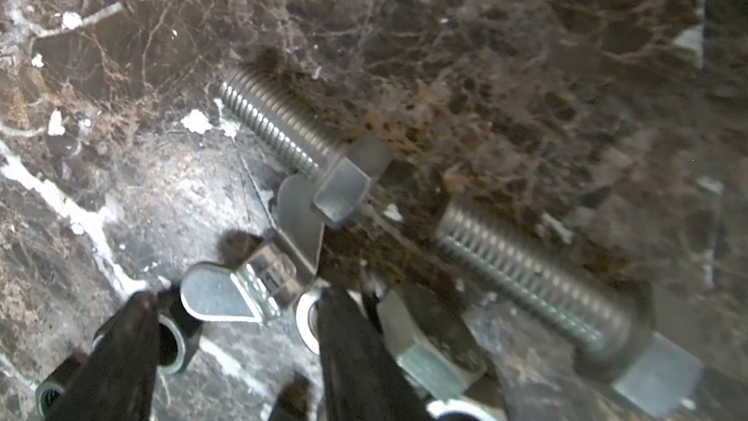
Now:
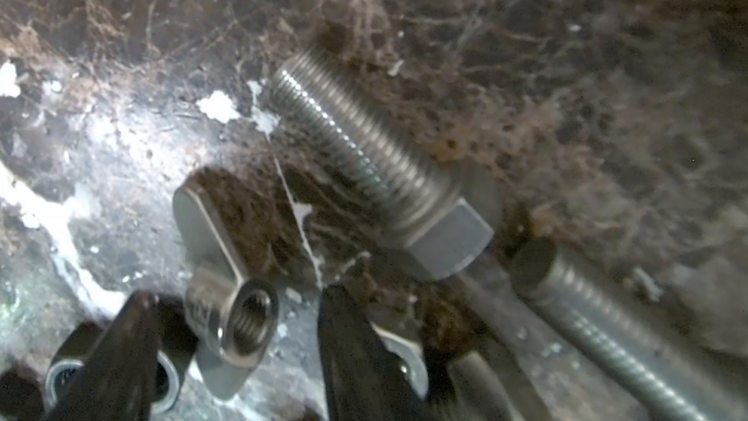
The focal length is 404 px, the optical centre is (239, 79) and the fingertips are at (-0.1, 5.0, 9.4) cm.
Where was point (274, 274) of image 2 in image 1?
[253, 252]
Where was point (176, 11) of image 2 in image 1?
[160, 56]
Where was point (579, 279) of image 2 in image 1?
[468, 218]
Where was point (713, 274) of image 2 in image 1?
[612, 211]
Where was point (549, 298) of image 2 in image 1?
[445, 237]
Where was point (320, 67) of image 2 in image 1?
[249, 76]
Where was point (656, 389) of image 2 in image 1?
[546, 308]
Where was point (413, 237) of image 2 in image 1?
[317, 194]
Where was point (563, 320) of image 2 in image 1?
[459, 255]
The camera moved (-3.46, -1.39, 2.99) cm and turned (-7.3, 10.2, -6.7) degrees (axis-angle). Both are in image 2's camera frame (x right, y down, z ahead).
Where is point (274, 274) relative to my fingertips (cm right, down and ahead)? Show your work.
In image 1: (253, 252)
Lens distortion: small
Corrected for the turn = (253, 252) rotated by (7.3, -10.2, 6.7) degrees = (165, 192)
Shift in x = 165 − 274 = -109 px
Pixels from centre = 165 − 239 = -74 px
Depth = (focal length × move right − pixels from centre × move ahead) / shift = (404 × (-3.46) − (-74) × 2.99) / (-109) = (-1397.84 − (-221.26)) / (-109) = -1176.58 / (-109) = 10.8 cm
Right of the camera ≈ 0.9 cm
Down from the camera ≈ 4.9 cm
From the fingertips = (right, down, depth) − fingertips = (0.9, 4.9, 10.8) − (-0.1, 5.0, 9.4) = (1.0, -0.1, 1.4) cm
Between the fingers? maybe
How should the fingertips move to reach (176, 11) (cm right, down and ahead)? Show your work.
In image 1: (160, 56)
Lens distortion: small
Corrected for the turn = (160, 56) rotated by (7.3, -10.2, 6.7) degrees = (86, -13)
Shift in x = 86 − 176 = -90 px
Pixels from centre = 86 − 239 = -153 px
Depth = (focal length × move right − pixels from centre × move ahead) / shift = (404 × (-3.46) − (-153) × 2.99) / (-90) = (-1397.84 − (-457.47)) / (-90) = -940.37 / (-90) = 10.4 cm
Right of the camera = (x − centre x) × depth / focal length = (176 − 239) × 10.4 / 404 = -1.6 cm
Down from the camera = (y − centre y) × depth / focal length = (11 − 79) × 10.4 / 404 = -1.8 cm
From the fingertips = (right, down, depth) − fingertips = (-1.6, -1.8, 10.4) − (-0.1, 5.0, 9.4) = (-1.5, -6.8, 1.0) cm
Between the fingers? no
